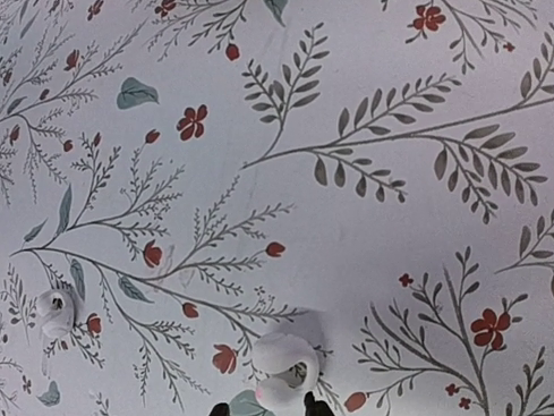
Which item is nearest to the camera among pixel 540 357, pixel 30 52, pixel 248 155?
pixel 540 357

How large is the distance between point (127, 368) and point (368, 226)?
0.125 m

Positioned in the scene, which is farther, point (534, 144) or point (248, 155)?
point (248, 155)

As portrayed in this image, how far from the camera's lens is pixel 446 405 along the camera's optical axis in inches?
4.18

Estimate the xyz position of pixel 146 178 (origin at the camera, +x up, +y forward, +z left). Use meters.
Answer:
(0.014, 0.171, 0.060)

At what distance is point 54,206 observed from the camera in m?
0.199

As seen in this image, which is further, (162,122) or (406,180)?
(162,122)

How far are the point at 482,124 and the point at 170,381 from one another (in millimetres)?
157

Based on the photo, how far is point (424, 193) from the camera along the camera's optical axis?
122mm

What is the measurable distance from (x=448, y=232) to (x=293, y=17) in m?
0.108

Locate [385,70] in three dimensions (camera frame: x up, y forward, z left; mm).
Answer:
(51, 134, -40)

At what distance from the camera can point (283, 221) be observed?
140mm

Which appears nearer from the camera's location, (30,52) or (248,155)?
(248,155)

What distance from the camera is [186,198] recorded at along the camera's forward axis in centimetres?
15.9

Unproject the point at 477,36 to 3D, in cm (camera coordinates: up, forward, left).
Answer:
(6.4, 12.1, -7.5)

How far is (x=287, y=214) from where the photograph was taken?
0.460 feet

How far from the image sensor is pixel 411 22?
0.433 ft

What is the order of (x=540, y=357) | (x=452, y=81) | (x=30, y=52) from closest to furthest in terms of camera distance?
(x=540, y=357), (x=452, y=81), (x=30, y=52)

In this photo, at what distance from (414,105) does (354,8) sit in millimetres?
51

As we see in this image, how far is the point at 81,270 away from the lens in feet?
0.594

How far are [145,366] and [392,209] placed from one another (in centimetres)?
12.3

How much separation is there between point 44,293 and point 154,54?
140 mm

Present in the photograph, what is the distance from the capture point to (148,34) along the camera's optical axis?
19.0cm
